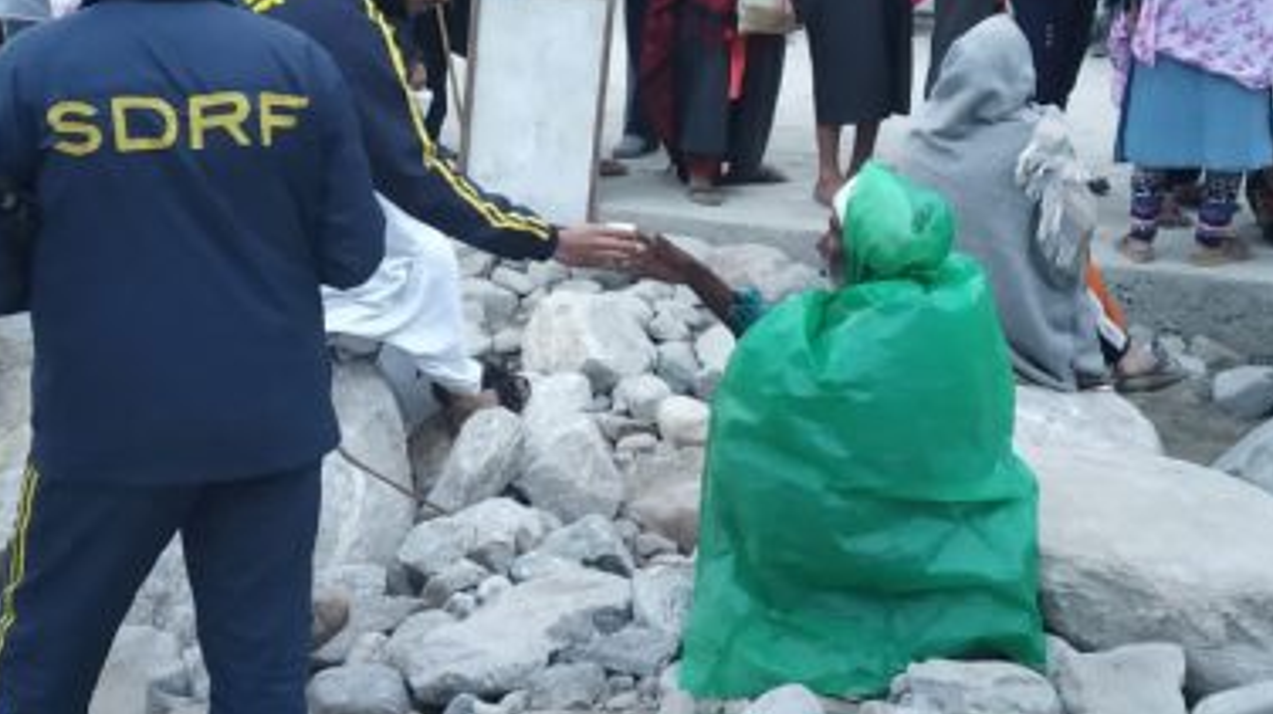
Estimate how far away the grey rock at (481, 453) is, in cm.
472.3
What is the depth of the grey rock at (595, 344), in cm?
547.7
